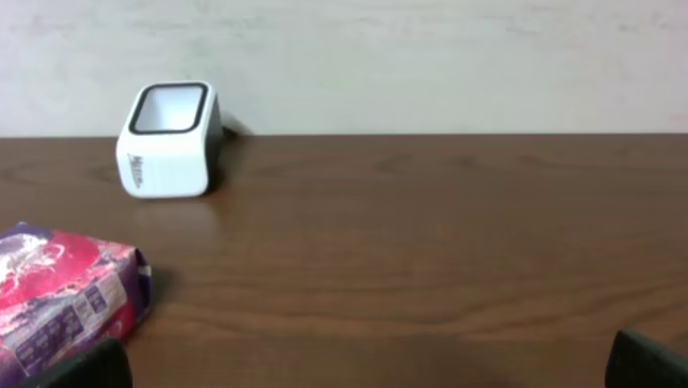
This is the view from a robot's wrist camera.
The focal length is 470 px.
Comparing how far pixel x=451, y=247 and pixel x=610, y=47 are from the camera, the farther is pixel x=610, y=47.
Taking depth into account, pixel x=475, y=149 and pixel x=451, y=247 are 20.4 centimeters apart.
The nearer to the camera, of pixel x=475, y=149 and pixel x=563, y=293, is pixel x=563, y=293.
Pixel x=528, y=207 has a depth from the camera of 44.9 centimeters.
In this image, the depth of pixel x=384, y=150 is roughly 57.3 centimeters.
